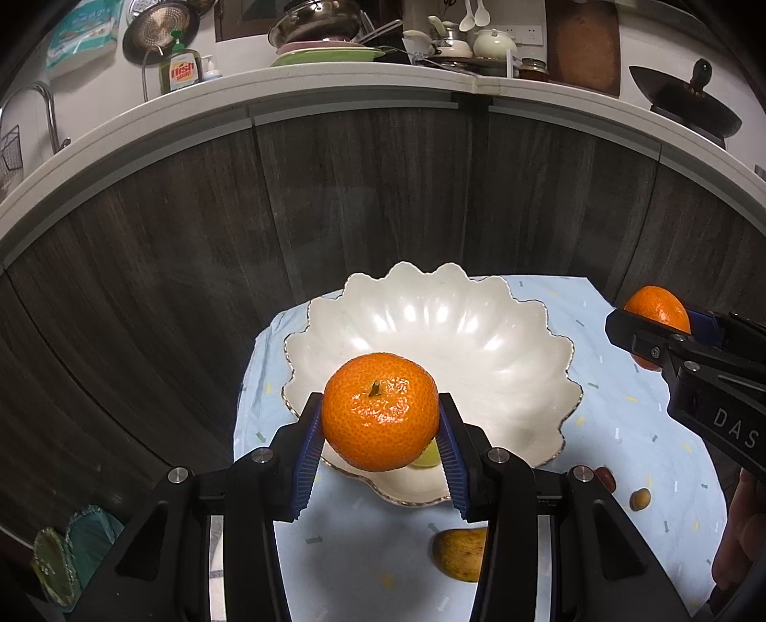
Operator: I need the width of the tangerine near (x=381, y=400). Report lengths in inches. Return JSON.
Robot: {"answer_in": 1.6}
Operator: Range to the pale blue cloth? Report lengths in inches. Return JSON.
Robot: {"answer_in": 7.2}
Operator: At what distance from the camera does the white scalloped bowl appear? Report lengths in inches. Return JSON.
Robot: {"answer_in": 13.2}
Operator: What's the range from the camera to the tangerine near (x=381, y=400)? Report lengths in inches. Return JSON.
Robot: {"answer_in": 3.7}
